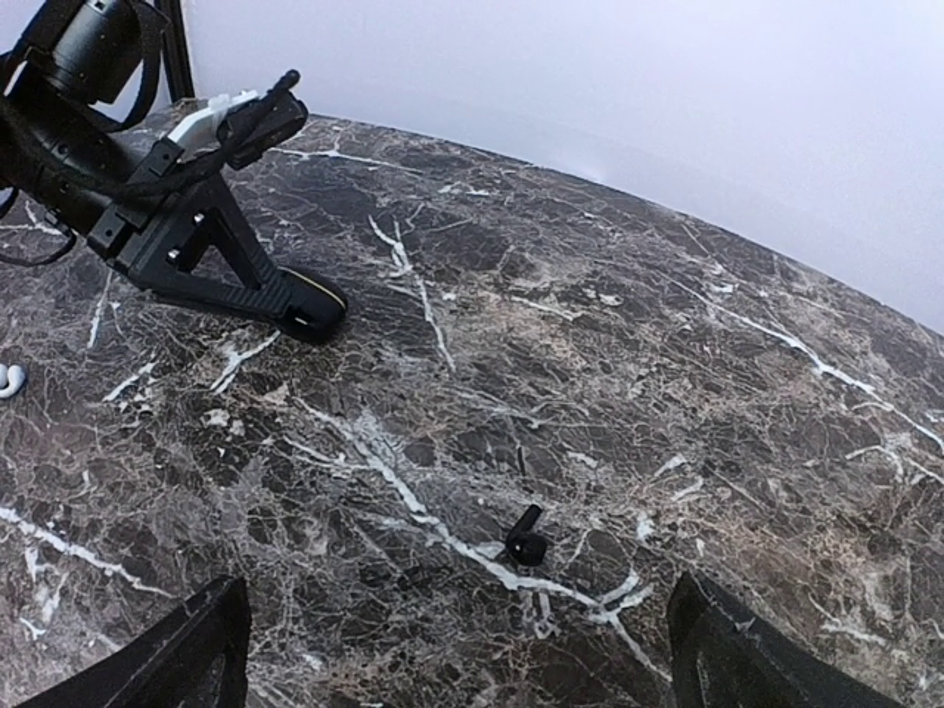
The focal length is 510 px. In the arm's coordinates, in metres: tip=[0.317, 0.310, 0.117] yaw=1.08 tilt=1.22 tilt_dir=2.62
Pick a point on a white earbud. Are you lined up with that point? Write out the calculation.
White earbud: pixel (15, 372)
Spot straight below the gripper: (439, 679)
Offset right in the image ≈ -0.285 m
Offset up in the image ≈ 0.134 m
Image right, in the arm's axes = (cos(yaw), sin(yaw)) = (cos(1.08), sin(1.08)) = (0.471, 0.882)
Image up, in the arm's axes = (-sin(yaw), cos(yaw)) = (-0.882, 0.471)
Move = offset right × image right + offset up × image up = -0.285 × (0.471, 0.882) + 0.134 × (-0.882, 0.471) = (-0.252, -0.188) m
New position = tip + move = (0.317, 0.310) + (-0.252, -0.188) = (0.065, 0.122) m
Distance to move = √((-0.252)² + (-0.188)²) = 0.314 m
Lined up (within 0.02 m)? 0.314 ≥ 0.02, so no
